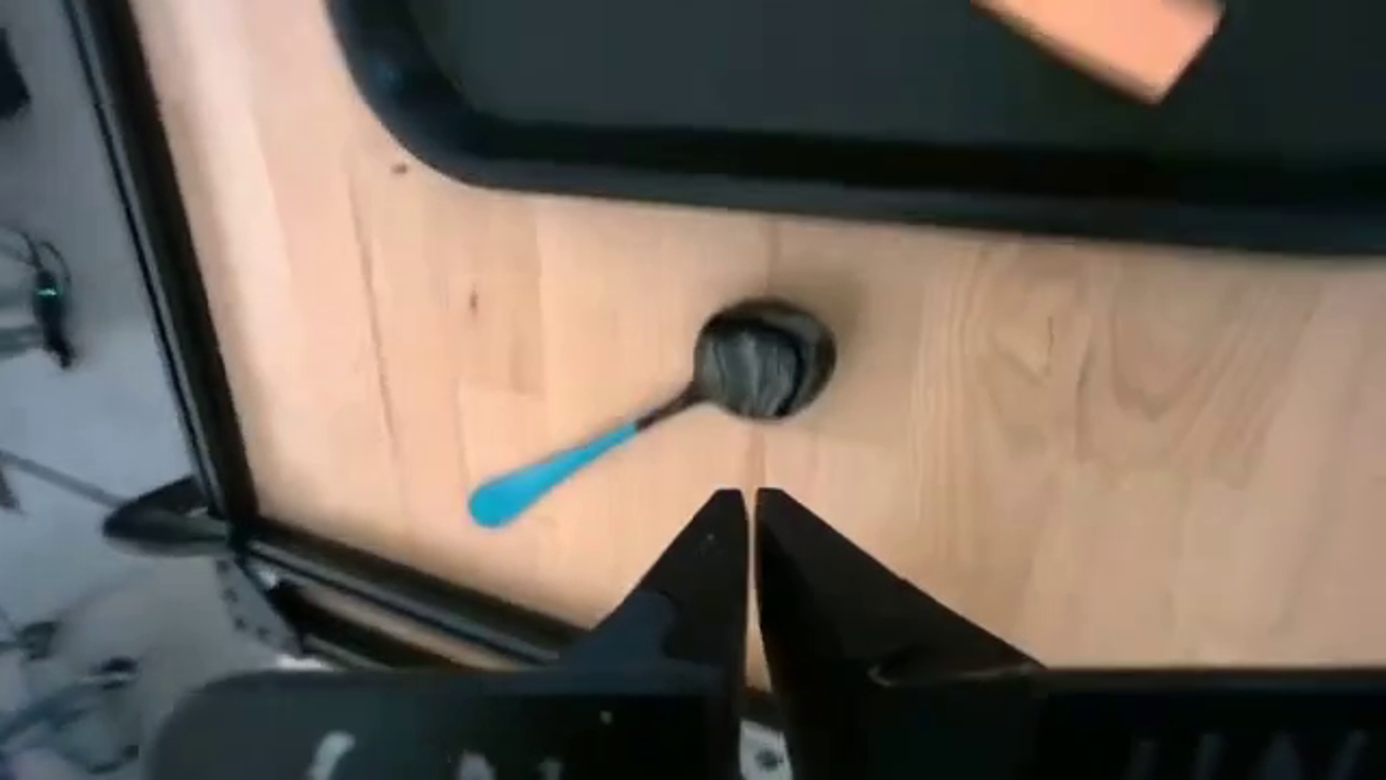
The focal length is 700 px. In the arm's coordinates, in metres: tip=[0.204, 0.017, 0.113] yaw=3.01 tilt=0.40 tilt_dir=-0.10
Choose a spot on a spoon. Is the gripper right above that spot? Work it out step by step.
Spoon: pixel (767, 349)
Spot straight below the gripper: (893, 325)
Offset right in the image ~ -0.036 m
Offset up in the image ~ -0.008 m
Image right, in the arm's axes = (cos(yaw), sin(yaw)) = (cos(3.01), sin(3.01)) = (-0.991, 0.131)
Image up, in the arm's axes = (-sin(yaw), cos(yaw)) = (-0.131, -0.991)
Move = offset right * image right + offset up * image up = -0.036 * (-0.991, 0.131) + (-0.008) * (-0.131, -0.991) = (0.037, 0.003) m
Target = tip + move = (0.204, 0.017) + (0.037, 0.003) = (0.241, 0.020) m
Length of the move = sqrt(0.037**2 + 0.003**2) = 0.037 m
Lined up (within 0.02 m)? 0.037 >= 0.02, so no
